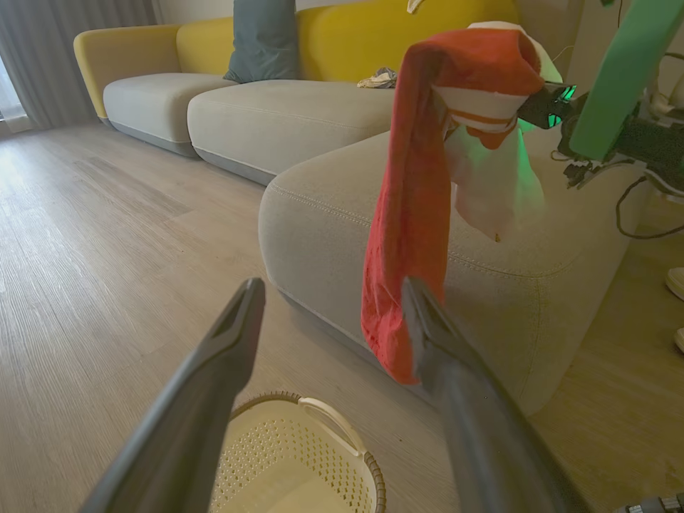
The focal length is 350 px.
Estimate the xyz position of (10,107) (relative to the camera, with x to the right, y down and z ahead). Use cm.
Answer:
(-253.3, -114.0, 253.7)

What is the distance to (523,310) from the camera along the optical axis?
1.309 feet

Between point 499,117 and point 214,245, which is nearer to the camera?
point 499,117

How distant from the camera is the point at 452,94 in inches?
7.92

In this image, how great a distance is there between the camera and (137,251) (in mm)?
1100

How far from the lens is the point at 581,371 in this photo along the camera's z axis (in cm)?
68.9

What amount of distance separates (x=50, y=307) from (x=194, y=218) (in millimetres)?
518

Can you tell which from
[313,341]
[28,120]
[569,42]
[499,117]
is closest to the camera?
[499,117]

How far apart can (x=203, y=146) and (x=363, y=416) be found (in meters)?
1.408

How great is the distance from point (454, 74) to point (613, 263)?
505mm

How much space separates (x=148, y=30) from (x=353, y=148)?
2399 millimetres

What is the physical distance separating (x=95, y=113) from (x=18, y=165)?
1.175 meters

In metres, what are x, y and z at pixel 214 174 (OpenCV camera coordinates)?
(-0.601, -0.382, 1.629)

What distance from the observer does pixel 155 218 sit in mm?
1291

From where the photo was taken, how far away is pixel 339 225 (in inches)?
21.34

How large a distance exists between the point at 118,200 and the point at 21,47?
7.010 feet

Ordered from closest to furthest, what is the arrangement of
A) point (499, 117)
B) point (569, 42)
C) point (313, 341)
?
point (499, 117) < point (313, 341) < point (569, 42)

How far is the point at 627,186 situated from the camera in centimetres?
57.1

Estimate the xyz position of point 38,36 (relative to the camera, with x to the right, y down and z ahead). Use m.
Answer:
(-2.252, -1.629, 2.437)

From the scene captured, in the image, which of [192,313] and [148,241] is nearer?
[192,313]

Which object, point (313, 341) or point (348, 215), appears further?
point (313, 341)

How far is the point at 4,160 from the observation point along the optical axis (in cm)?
202.1

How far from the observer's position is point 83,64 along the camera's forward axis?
218.2 cm
